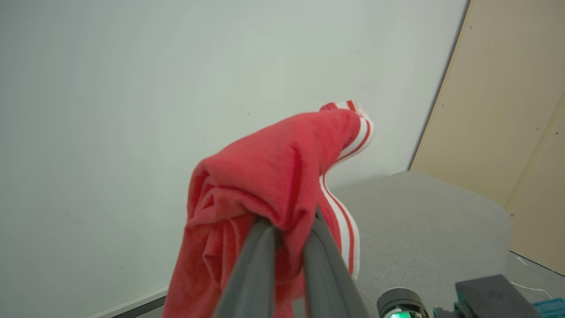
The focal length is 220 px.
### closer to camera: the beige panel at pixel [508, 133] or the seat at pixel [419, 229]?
The seat.

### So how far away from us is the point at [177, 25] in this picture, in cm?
~43.6 centimetres.

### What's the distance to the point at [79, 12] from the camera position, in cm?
~33.8 centimetres.

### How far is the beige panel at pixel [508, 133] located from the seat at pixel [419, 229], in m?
~1.026 metres.

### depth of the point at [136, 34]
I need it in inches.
~15.7 inches.

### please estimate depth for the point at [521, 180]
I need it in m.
~1.100 metres.

